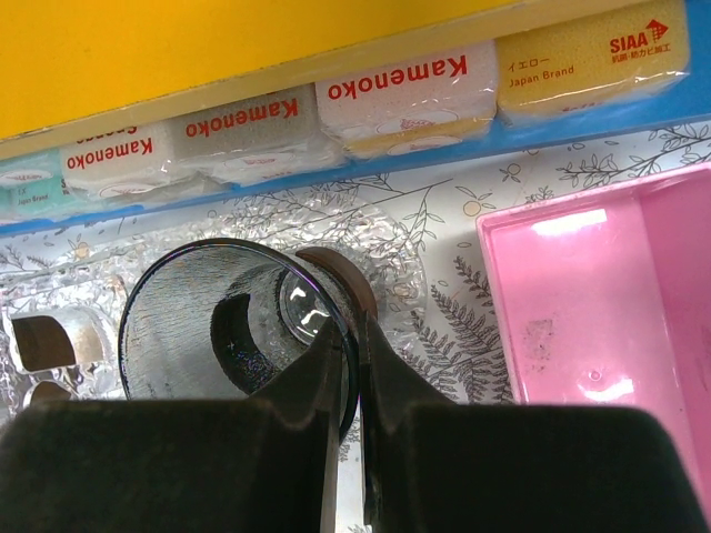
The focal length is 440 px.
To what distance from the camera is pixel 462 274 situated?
0.23m

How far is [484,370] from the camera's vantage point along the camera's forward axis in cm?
22.6

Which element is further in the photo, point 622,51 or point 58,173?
point 58,173

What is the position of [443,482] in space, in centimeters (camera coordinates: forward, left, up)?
(3.1, -0.6, -1.5)

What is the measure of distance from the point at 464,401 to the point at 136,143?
0.21 metres

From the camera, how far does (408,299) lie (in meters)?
0.24

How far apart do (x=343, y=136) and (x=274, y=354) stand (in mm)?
100

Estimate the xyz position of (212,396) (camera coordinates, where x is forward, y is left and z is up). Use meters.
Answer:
(0.171, 0.056, -0.049)

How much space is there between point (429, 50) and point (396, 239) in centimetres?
14.2

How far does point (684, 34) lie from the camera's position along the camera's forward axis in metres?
0.16

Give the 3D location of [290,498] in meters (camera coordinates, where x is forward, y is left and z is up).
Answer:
(0.051, 0.008, -0.027)

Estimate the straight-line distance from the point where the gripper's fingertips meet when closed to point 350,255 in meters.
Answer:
0.10

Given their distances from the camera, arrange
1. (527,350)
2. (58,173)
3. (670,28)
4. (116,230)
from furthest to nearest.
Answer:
1. (116,230)
2. (58,173)
3. (527,350)
4. (670,28)

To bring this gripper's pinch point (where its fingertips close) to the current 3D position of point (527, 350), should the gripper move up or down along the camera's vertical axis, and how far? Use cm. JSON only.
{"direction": "down", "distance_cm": 2.0}

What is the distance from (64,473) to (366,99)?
0.16 m

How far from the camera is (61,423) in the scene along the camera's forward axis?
0.110 ft

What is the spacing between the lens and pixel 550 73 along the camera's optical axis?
6.82 inches

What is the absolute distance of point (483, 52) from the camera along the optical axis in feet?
0.51

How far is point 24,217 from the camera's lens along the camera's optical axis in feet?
0.90

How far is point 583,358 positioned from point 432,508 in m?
0.21

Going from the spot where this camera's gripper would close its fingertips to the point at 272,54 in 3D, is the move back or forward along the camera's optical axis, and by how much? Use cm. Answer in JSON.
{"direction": "back", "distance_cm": 5.1}

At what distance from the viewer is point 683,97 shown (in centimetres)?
18.3

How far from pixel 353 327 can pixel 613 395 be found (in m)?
0.15

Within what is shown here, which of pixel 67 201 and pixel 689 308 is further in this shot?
pixel 67 201

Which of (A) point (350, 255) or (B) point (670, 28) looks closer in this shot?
(B) point (670, 28)

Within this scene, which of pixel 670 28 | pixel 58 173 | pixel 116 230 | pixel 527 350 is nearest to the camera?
pixel 670 28

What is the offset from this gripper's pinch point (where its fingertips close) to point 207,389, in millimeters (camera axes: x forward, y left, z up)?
(19, 56, -26)
